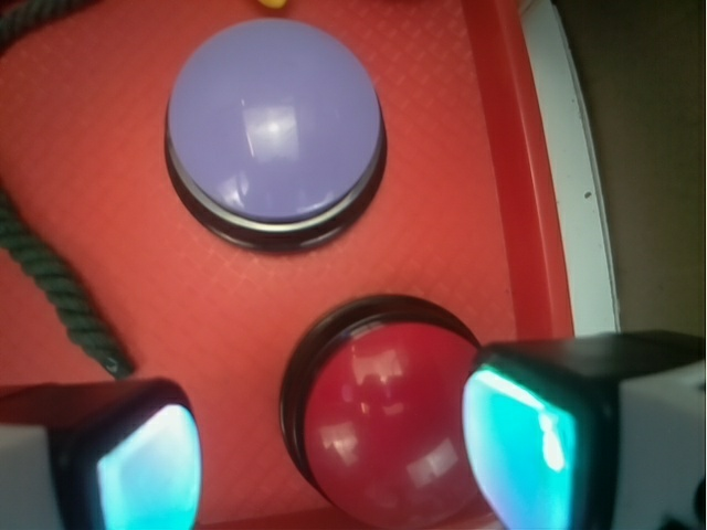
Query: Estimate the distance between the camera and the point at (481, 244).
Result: 0.162 metres
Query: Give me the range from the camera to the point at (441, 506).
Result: 0.119 metres
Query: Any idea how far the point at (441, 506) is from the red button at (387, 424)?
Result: 0.036 metres
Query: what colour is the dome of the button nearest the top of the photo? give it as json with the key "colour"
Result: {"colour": "purple"}
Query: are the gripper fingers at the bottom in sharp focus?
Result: no, they're blurry
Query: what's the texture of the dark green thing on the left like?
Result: twisted, like rope
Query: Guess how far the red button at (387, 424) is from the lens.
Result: 0.117 metres
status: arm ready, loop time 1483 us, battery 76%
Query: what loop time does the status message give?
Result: the loop time is 1483 us.
